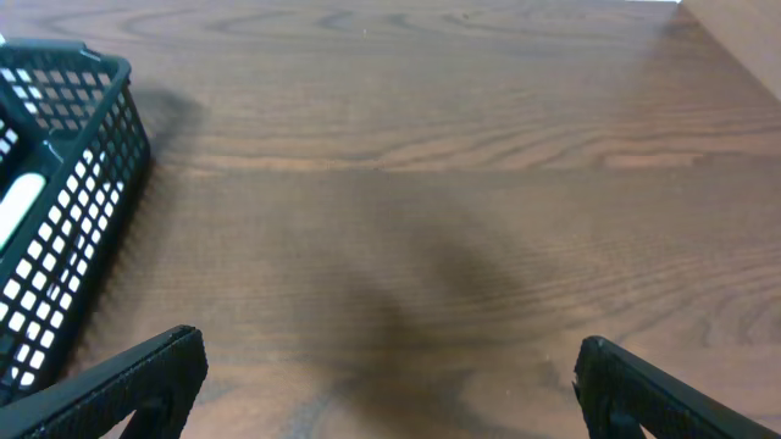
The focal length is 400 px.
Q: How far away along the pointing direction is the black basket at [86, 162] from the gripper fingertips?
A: The black basket at [86, 162] is 17.8 centimeters ahead.
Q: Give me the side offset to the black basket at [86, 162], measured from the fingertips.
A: For the black basket at [86, 162]: 20.1 centimeters left.
